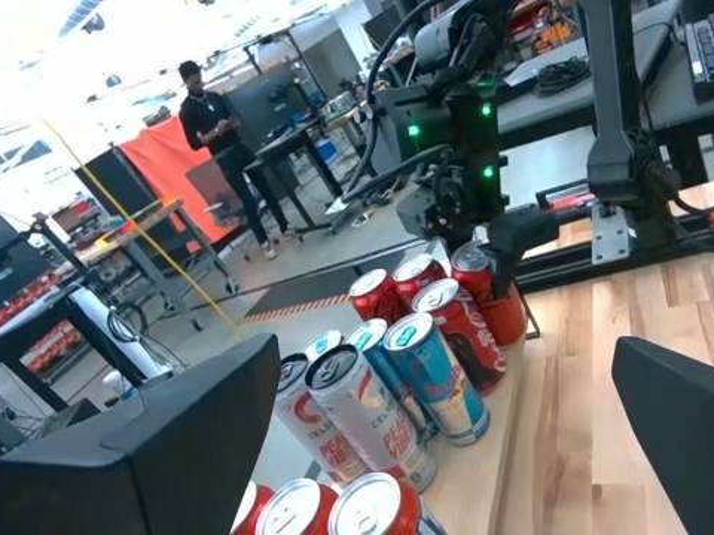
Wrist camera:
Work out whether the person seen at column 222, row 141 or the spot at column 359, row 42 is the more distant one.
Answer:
The spot at column 359, row 42 is the more distant one.
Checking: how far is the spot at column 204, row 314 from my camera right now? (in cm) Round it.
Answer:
About 449 cm.
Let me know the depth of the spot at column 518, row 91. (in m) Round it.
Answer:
The camera is 1.11 m from the spot at column 518, row 91.
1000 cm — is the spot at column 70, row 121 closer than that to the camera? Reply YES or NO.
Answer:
YES.
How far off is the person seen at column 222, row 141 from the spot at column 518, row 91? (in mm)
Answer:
About 3636 mm, straight-line.
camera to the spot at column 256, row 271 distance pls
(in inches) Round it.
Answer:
Estimated at 189 in.
